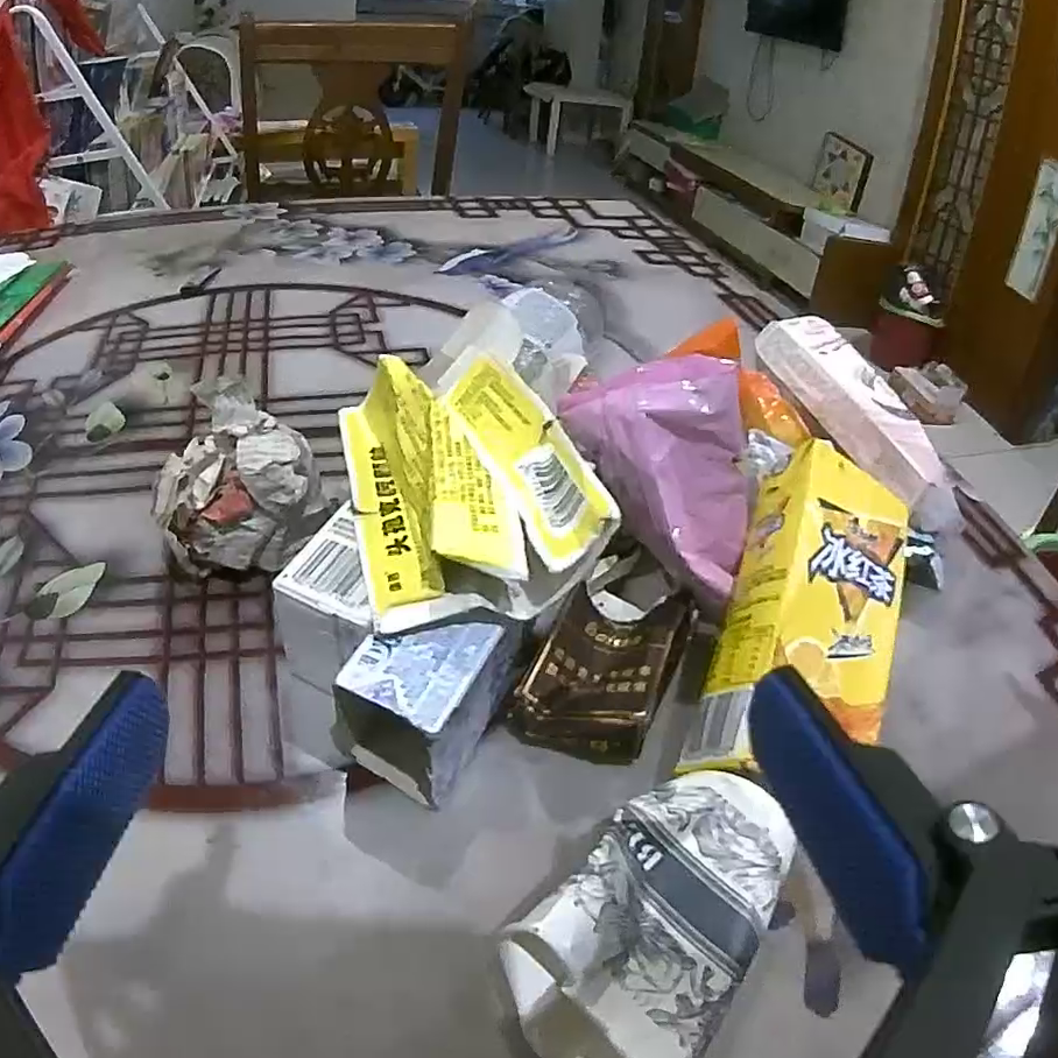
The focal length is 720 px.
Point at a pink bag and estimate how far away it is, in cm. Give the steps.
Position in the image: (663, 432)
Edge pixels: (645, 363), (667, 571)
Size in the image = √((667 - 645)² + (571 - 363)²) = 209 px
Actual size ≈ 7.8 cm
Distance = focal length × actual size / size in the image = 720 × 7.8 / 209 = 26.9 cm
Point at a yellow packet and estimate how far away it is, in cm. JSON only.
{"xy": [825, 554], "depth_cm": 22.6}
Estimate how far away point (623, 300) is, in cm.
57.1
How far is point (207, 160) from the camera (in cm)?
163.3
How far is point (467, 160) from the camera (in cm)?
399.2
